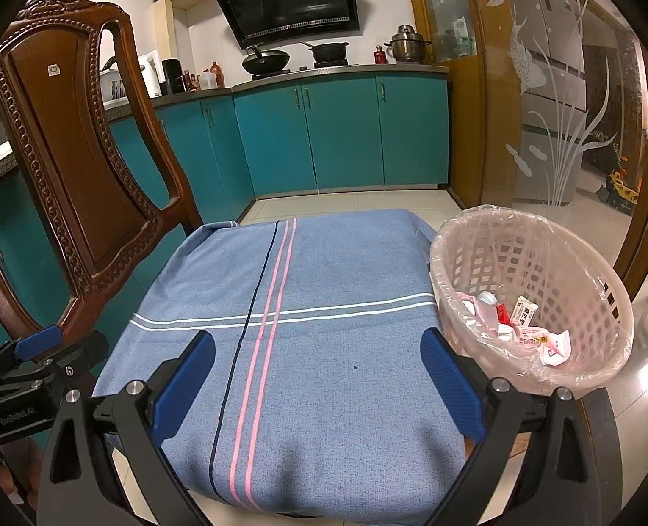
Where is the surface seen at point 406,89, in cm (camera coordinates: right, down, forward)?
(45.5, -94.9, 114.4)

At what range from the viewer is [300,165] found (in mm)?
1495

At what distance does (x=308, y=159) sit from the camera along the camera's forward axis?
1468 mm

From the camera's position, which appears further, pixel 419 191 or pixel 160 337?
pixel 419 191

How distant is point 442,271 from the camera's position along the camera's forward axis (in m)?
0.228

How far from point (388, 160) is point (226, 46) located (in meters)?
1.526

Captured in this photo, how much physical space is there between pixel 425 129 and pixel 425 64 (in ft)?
2.041

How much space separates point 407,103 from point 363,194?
2.031ft

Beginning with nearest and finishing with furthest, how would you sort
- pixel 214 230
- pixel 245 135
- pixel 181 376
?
pixel 181 376 → pixel 214 230 → pixel 245 135

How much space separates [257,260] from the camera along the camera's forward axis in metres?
0.383

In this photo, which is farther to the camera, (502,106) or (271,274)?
(502,106)

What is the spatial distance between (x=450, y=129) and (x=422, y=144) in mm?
214

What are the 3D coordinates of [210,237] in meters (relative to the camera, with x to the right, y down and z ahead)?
(-0.219, -0.049, 0.468)

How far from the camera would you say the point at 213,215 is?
3.817ft

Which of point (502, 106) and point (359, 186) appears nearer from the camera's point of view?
point (502, 106)

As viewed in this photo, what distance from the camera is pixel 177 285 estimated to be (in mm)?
361

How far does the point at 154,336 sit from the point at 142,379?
6.8cm

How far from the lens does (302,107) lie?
127.5 cm

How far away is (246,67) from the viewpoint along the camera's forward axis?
1.265 m

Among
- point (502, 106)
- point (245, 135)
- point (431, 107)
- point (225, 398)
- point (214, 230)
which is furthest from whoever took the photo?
point (245, 135)

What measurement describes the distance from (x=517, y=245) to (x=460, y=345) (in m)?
0.229

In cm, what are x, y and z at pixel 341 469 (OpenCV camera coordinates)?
(1.4, 15.1, 14.7)

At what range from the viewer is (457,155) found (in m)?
1.262
